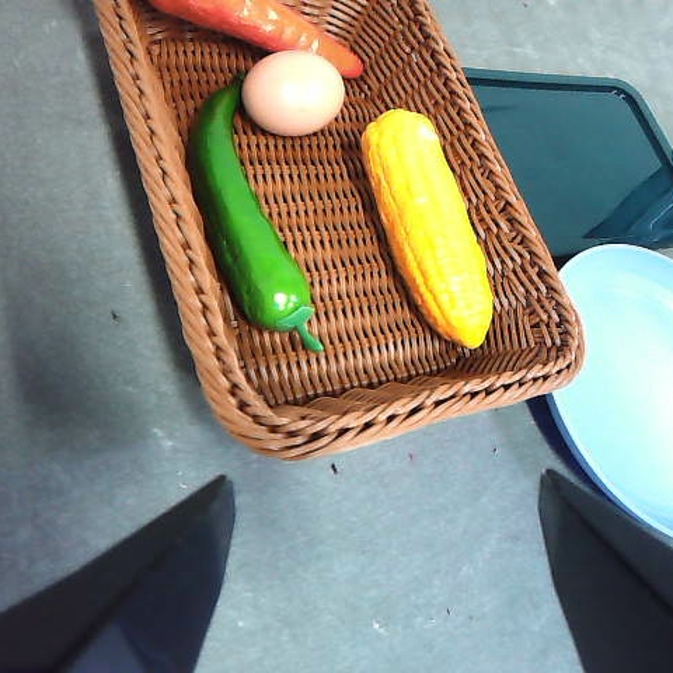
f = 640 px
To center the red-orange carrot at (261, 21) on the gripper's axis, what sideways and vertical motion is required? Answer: Left 2.8 inches; up 4.3 inches
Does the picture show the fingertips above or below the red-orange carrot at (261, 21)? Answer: Below
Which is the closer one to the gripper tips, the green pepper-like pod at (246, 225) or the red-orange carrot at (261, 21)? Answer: The green pepper-like pod
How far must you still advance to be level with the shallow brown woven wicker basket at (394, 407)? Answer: Roughly 5.0 inches
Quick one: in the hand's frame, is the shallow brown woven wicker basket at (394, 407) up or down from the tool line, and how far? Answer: Down 1.8 inches
